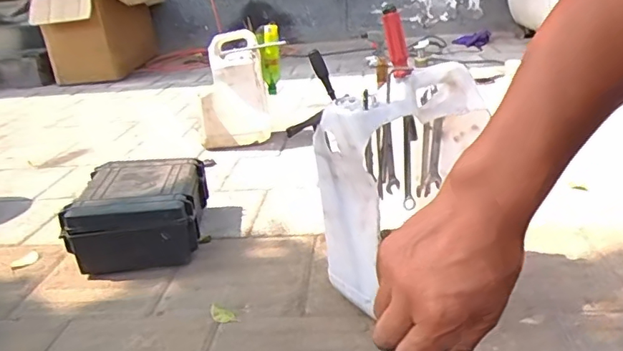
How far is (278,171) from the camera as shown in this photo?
1.39 metres

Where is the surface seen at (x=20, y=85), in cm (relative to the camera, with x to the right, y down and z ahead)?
(-134.9, -41.6, 241.6)

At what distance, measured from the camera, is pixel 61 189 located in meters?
1.30

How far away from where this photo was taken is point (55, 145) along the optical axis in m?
1.63

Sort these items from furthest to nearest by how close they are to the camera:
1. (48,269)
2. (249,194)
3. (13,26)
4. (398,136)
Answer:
(13,26) → (249,194) → (48,269) → (398,136)

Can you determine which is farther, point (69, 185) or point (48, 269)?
point (69, 185)

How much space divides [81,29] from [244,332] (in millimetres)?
1908

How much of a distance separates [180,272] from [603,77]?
0.75 m

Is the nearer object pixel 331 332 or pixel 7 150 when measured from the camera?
pixel 331 332

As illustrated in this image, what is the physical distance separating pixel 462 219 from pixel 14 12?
8.711ft

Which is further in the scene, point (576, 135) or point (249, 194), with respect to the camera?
point (249, 194)

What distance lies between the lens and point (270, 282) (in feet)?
2.91

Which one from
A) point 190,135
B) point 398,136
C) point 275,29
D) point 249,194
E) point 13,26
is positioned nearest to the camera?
point 398,136

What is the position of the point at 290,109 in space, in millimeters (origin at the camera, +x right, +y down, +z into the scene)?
(-76, -237, 1866)

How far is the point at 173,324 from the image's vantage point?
2.599ft

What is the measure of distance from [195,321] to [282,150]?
771 millimetres

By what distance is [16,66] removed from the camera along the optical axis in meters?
2.41

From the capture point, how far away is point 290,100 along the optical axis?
1.98 meters

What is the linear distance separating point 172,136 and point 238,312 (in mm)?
1010

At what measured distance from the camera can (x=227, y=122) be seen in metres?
1.49

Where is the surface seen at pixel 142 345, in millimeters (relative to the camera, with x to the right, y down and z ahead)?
(-243, 244, 747)

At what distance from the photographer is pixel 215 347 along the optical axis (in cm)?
74.0

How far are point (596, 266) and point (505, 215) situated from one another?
1.998 ft
